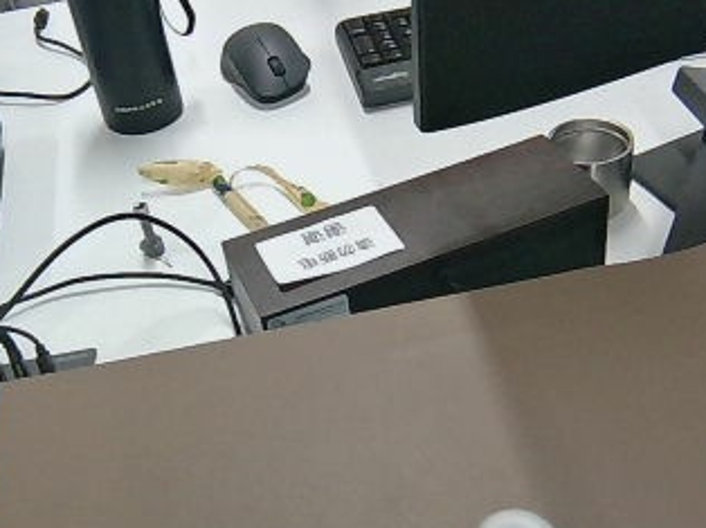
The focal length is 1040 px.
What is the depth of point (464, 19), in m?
0.540
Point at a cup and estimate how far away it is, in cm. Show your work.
Position in the image: (601, 144)
Endpoints: (577, 119), (628, 185)
Apparent span = sqrt((628 - 577)^2 + (185 - 119)^2) = 83 px
Actual span ≈ 5.8 cm
Depth = focal length * actual span / apparent span = 1040 * 5.8 / 83 = 72.7 cm
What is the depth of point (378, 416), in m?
0.474
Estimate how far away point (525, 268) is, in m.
0.636
